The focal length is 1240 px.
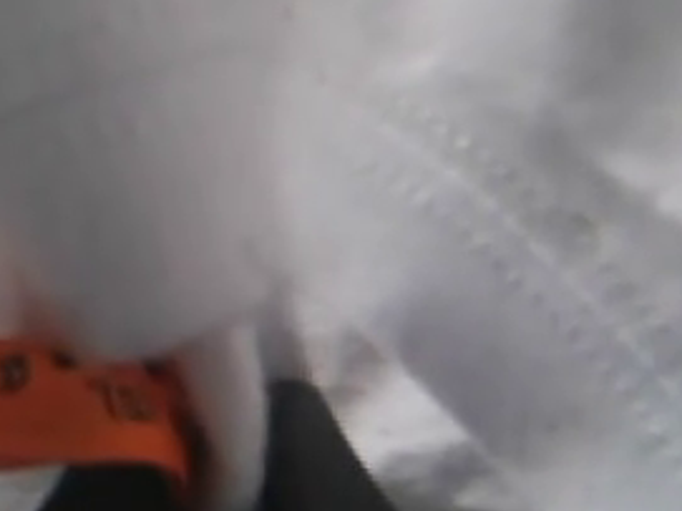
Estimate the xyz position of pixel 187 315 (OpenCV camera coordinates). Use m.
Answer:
(-0.014, 0.005, 0.113)

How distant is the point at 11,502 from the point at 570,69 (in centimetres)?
6.6

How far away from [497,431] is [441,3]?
0.137 feet

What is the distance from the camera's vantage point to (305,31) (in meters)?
0.110

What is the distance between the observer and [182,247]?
11.1 centimetres

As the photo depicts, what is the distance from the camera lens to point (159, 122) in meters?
0.109

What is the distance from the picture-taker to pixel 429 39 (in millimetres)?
113

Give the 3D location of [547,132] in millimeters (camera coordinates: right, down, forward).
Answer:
(19, -12, 118)

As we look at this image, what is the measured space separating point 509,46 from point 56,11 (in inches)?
1.63

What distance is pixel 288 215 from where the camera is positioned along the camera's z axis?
113mm

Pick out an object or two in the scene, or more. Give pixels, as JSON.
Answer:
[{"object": "orange neck tag", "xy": [11, 404]}]

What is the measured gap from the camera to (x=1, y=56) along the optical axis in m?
0.107

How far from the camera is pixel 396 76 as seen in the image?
0.373ft

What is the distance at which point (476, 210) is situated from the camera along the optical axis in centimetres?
11.8
